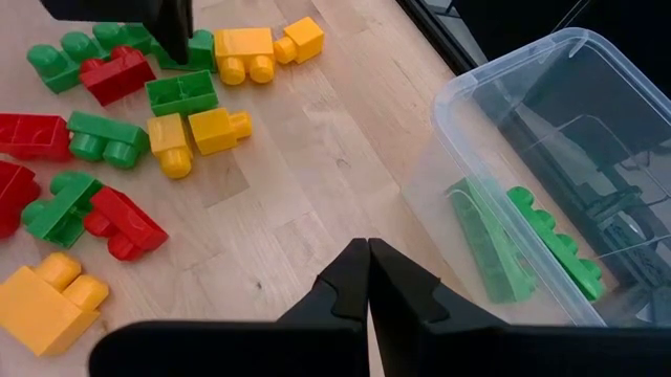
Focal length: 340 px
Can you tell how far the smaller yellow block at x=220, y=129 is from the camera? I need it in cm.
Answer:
33.3 cm
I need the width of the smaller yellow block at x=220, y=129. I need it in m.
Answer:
0.056 m
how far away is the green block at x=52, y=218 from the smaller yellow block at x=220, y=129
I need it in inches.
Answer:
6.2 in
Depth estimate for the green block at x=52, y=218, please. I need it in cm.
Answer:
28.0 cm
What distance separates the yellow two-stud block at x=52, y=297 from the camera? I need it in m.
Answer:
0.261 m
